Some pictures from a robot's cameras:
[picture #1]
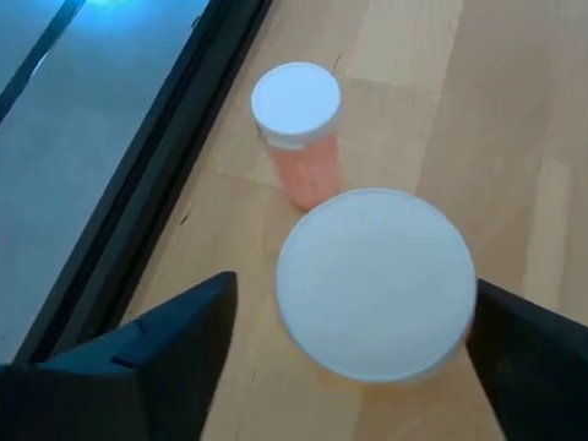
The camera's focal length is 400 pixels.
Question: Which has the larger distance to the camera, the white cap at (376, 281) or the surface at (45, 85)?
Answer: The surface at (45, 85)

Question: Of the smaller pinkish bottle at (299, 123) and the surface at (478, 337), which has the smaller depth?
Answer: The surface at (478, 337)

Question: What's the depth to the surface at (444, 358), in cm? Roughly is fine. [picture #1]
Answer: 8 cm

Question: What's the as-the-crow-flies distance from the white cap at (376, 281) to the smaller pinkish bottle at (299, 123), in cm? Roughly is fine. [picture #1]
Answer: 5 cm

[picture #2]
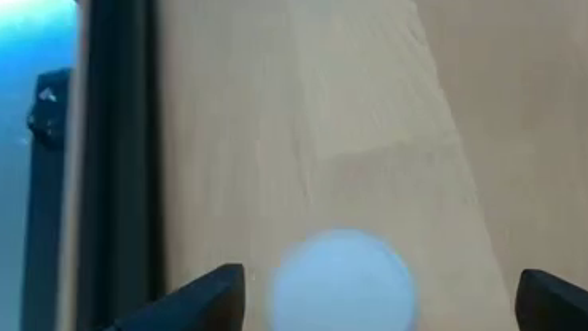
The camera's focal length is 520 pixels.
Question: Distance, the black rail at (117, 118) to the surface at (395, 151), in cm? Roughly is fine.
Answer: 9 cm

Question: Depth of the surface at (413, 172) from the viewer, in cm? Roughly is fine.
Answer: 16 cm

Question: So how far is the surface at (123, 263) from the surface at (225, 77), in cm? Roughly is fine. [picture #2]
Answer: 8 cm

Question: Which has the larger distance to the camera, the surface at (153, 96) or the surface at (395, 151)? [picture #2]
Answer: The surface at (153, 96)

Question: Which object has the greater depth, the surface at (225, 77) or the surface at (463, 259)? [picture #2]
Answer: The surface at (225, 77)

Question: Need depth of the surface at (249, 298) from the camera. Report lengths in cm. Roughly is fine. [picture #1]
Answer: 16 cm

